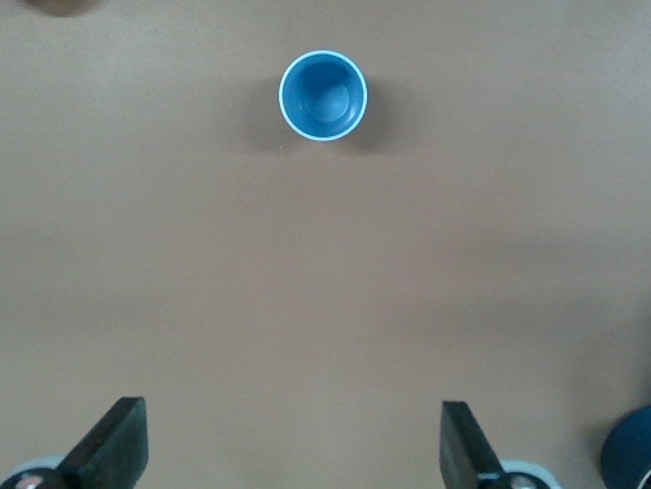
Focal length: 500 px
Depth of the surface at <271, 56> from the viewer? Round it. 54 cm
Depth of the surface at <472, 206> from the viewer? Round it. 57 cm
Depth of the surface at <410, 169> from the viewer? Round it. 56 cm
Depth of the surface at <488, 289> from the viewer? Round it. 59 cm
Depth of the surface at <507, 446> from the viewer? Round it. 65 cm
Depth of the surface at <528, 62> from the viewer? Round it. 53 cm
The surface at <507, 446> from the surface at <472, 206>, distance? Round it. 32 cm
